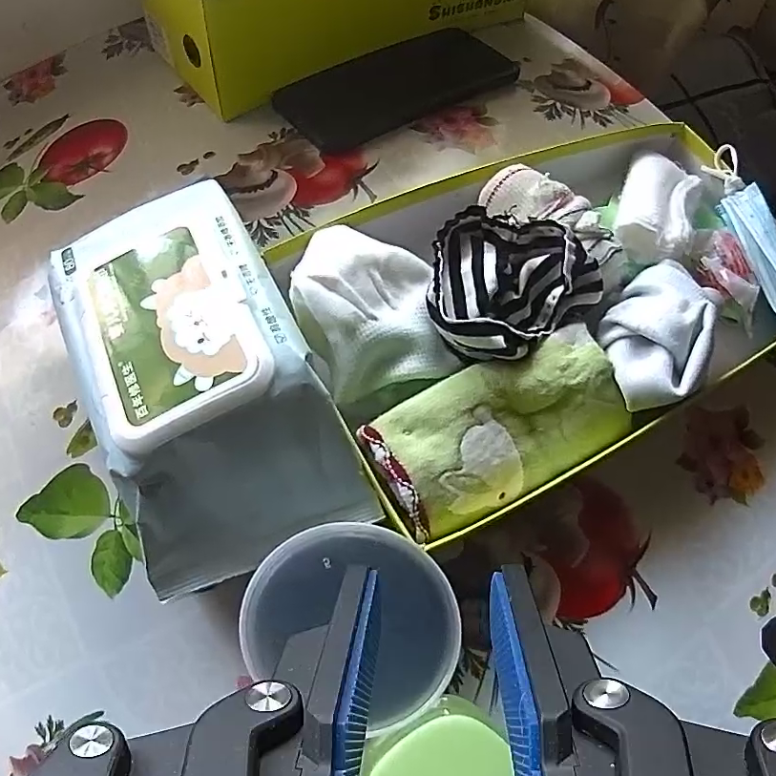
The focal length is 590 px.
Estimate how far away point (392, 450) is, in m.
0.219
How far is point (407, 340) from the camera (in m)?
0.237
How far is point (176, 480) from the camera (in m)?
0.193
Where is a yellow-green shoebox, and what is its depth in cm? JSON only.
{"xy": [244, 41], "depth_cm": 28.2}
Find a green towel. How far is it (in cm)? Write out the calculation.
Location: (493, 429)
Endpoints: (466, 368), (533, 488)
Size in the image = sqrt((533 - 466)**2 + (488 - 368)**2) = 137 px
True size ~ 5.5 cm
Depth = focal length * true size / size in the image = 590 * 5.5 / 137 = 23.7 cm
